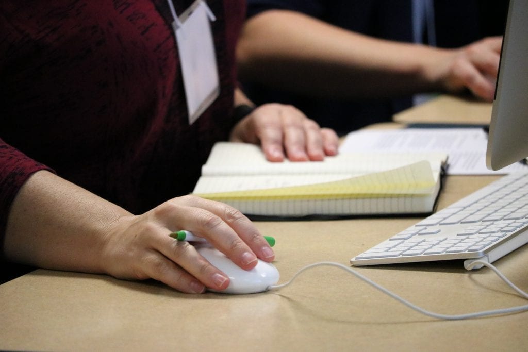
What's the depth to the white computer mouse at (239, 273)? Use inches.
41.1 inches

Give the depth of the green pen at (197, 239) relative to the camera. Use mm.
1069 millimeters

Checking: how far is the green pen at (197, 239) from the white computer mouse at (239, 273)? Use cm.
5.9 centimeters

